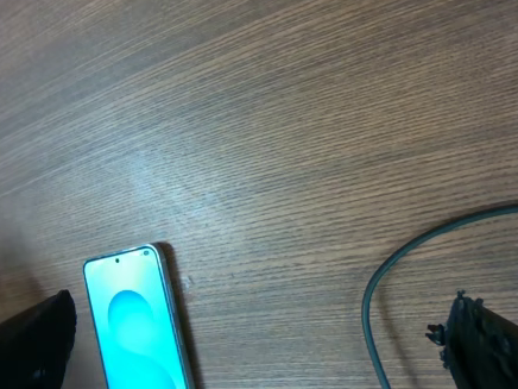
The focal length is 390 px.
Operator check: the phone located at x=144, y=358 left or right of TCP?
Left, no doubt.
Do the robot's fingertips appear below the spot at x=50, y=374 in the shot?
No.
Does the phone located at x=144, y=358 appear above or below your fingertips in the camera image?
In the camera image, the phone located at x=144, y=358 is below the fingertips.
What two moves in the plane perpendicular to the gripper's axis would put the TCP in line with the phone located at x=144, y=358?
It's 78 mm left and 146 mm down in the gripper's frame.
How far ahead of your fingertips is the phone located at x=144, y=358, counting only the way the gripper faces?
108 mm in the pointing direction.
